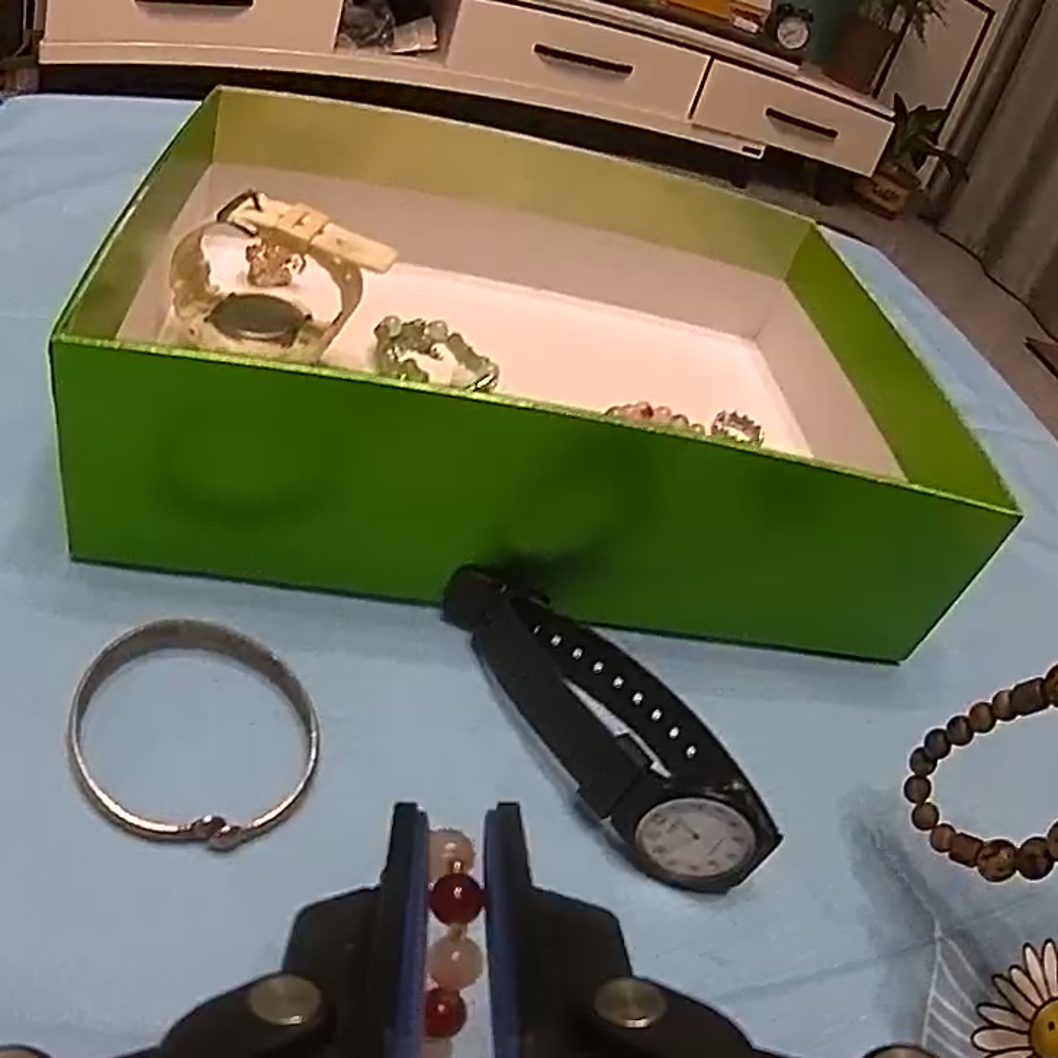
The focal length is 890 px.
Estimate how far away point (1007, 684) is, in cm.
29.7
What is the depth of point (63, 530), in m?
0.241
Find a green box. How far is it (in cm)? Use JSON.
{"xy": [212, 463], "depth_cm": 21.1}
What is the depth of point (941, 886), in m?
0.229
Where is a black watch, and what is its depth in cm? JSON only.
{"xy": [663, 784], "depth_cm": 20.0}
